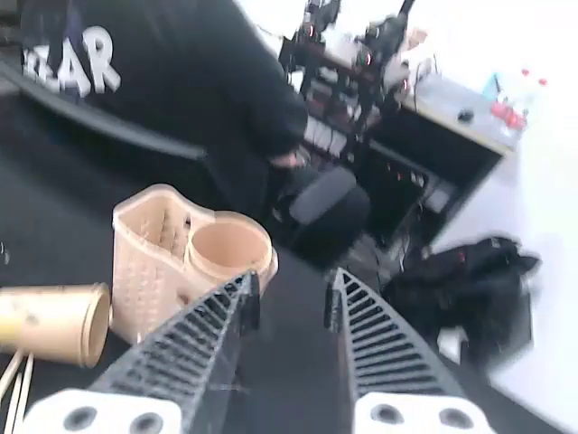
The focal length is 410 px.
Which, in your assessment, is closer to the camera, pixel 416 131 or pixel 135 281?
pixel 135 281

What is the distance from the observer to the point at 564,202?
4.316ft

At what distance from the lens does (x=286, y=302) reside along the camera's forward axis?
1.741 feet

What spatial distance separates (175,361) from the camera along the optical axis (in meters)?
0.091

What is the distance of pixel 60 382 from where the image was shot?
387 mm

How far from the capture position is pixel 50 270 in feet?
1.546

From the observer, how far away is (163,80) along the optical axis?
65.1 centimetres

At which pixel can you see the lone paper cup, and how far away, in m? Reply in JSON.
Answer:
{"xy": [54, 320], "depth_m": 0.374}

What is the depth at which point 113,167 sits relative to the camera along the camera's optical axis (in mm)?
628

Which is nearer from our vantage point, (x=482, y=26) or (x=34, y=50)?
(x=34, y=50)

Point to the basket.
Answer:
(149, 245)

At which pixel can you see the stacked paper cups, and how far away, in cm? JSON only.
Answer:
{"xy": [230, 249], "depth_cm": 42.5}

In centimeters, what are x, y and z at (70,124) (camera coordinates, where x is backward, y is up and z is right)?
(-66.3, 13.9, -34.2)

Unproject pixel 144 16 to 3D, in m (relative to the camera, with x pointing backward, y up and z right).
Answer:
(-0.599, 0.282, -0.202)

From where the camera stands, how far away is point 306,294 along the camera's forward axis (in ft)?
1.805

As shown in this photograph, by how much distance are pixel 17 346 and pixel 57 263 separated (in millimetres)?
116

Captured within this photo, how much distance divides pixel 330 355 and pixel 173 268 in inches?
9.20

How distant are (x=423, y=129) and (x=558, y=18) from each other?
559 millimetres

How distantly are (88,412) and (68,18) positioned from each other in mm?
670

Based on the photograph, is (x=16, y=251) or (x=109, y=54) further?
(x=109, y=54)
